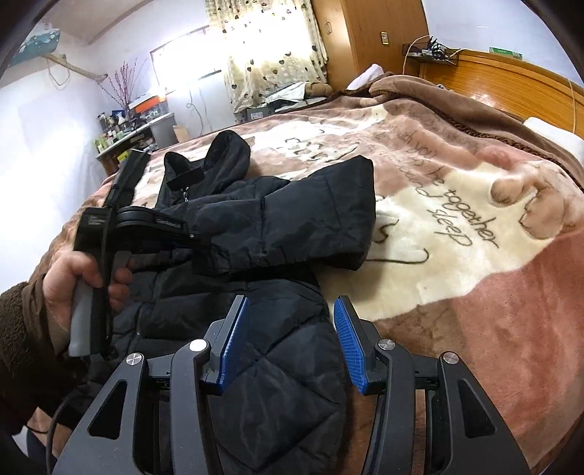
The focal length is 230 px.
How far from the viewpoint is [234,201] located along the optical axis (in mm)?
314

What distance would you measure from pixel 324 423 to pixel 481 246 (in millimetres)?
328

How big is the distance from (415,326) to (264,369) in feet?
0.552

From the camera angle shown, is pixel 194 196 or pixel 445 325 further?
pixel 194 196

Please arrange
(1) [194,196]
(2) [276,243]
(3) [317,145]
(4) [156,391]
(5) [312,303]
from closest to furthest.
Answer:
(4) [156,391], (5) [312,303], (2) [276,243], (1) [194,196], (3) [317,145]

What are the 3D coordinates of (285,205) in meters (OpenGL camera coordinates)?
(-0.006, 0.052, -0.296)

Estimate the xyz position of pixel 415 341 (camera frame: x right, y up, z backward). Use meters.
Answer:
(0.135, -0.103, -0.200)

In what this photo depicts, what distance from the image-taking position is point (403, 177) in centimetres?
39.6

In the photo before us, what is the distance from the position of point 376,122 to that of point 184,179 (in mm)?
678

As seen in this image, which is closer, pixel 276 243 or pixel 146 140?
pixel 276 243

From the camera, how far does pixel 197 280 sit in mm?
298

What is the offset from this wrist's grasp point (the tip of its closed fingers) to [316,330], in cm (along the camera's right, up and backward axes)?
(2.4, -4.4, -7.3)

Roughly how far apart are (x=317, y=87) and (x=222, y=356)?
1.864 meters

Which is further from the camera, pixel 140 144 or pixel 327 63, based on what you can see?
pixel 140 144

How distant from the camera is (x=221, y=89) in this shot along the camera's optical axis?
1.590 metres

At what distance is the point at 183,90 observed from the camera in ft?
5.080

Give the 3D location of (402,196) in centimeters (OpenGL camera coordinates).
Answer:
(20.7, 9.1, -37.0)

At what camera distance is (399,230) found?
0.321 metres

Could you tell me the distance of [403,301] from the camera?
0.240m

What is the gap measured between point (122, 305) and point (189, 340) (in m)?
0.089

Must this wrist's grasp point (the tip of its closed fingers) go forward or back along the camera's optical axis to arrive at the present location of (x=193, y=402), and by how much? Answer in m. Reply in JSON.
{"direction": "back", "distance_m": 0.080}

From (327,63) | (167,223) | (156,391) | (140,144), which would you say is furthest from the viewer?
(140,144)

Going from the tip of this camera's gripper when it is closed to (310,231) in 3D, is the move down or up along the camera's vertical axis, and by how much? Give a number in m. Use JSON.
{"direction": "up", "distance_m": 0.053}

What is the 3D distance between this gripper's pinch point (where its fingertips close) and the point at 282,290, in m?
0.131

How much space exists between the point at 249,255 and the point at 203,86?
2.078 meters

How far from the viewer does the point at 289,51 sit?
4.596 ft

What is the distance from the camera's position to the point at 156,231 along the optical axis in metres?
0.188
